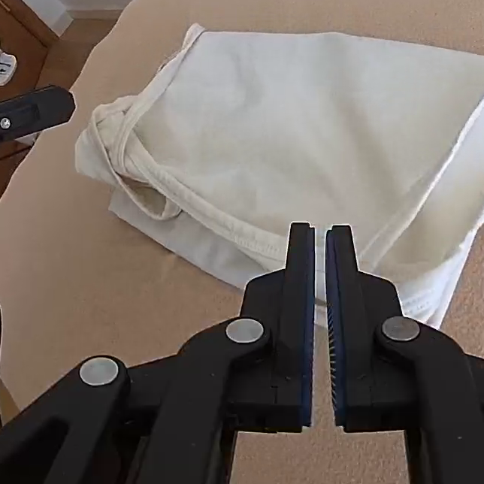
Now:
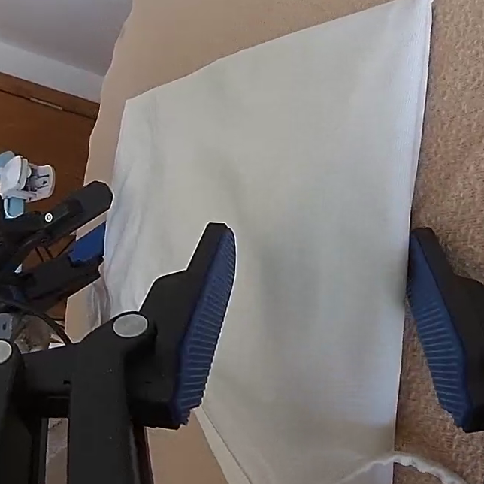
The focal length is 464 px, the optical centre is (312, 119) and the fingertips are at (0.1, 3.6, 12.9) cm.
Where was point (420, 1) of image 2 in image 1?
out of view
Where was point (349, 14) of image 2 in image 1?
[467, 52]
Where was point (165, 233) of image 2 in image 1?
[232, 157]
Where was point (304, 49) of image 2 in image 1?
[425, 65]
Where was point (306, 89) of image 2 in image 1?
[422, 91]
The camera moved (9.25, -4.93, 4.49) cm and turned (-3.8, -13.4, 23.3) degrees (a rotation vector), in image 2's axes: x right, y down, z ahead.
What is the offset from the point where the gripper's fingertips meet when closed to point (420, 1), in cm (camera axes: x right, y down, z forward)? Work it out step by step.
Same point in image 1: out of view, so can't triangulate
Depth ≈ 13.1 cm
Right of the camera ≈ 3.2 cm
Down from the camera ≈ -3.5 cm
From the fingertips = (right, down, depth) - fingertips = (3.2, -3.5, 13.1) - (0.1, 3.6, 12.9) = (3.1, -7.1, 0.2) cm
Between the fingers? no
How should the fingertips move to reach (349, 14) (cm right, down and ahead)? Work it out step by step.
Same point in image 1: (467, 52)
Lens distortion: small
Without the rotation = (467, 52) rotated by (3.8, 13.4, -23.3) degrees = (548, -75)
Parallax in x = 548 - 349 = 199 px
Pixels from centre = 548 - 312 = 236 px
Depth = (focal length · move right - pixels from centre · move ahead) / parallax = (464 · 9.25 - 236 · 4.49) / 199 = (4292 - 1059.64) / 199 = 3232.36 / 199 = 16.2 cm
Right of the camera = (x - centre x) · depth / focal length = (349 - 312) · 16.2 / 464 = 1.3 cm
Down from the camera = (y - centre y) · depth / focal length = (14 - 119) · 16.2 / 464 = -3.7 cm
From the fingertips = (right, down, depth) - fingertips = (1.3, -3.7, 16.2) - (0.1, 3.6, 12.9) = (1.2, -7.3, 3.3) cm
Between the fingers? no
